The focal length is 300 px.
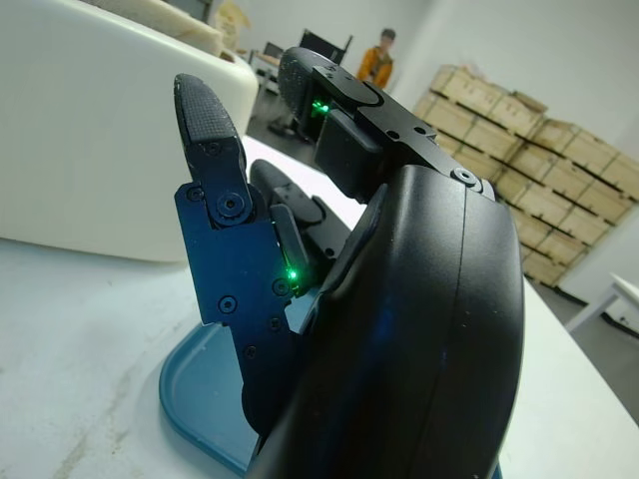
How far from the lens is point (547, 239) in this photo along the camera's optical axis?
2.733 meters

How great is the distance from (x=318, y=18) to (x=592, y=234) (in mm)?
3485

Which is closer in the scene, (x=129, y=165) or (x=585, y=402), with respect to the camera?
(x=129, y=165)

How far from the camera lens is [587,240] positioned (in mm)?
2627

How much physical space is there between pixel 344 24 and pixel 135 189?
3.863 meters

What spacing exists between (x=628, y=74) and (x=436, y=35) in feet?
5.221

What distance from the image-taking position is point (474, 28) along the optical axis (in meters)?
2.611

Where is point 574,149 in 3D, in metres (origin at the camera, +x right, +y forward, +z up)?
(2.185, 2.423, 0.699)

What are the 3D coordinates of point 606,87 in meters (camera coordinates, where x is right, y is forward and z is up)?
(2.488, 2.411, 1.227)

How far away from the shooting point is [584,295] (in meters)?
2.795

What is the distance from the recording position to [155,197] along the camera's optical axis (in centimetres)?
21.0

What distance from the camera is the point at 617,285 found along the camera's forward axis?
123.1cm

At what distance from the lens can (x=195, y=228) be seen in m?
0.074

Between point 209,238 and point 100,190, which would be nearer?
point 209,238

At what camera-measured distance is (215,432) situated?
0.161m

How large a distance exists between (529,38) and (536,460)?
3348 millimetres

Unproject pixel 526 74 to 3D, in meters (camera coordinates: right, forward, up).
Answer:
(1.895, 2.570, 1.390)

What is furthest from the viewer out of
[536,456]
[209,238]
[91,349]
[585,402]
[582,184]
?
[582,184]

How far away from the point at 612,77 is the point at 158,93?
3.621 metres

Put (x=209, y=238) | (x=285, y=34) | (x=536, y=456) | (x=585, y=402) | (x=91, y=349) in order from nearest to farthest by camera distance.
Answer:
(x=209, y=238)
(x=91, y=349)
(x=536, y=456)
(x=585, y=402)
(x=285, y=34)

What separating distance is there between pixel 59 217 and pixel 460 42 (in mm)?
3401

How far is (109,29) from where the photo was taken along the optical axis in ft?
0.494

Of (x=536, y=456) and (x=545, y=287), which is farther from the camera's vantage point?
(x=545, y=287)
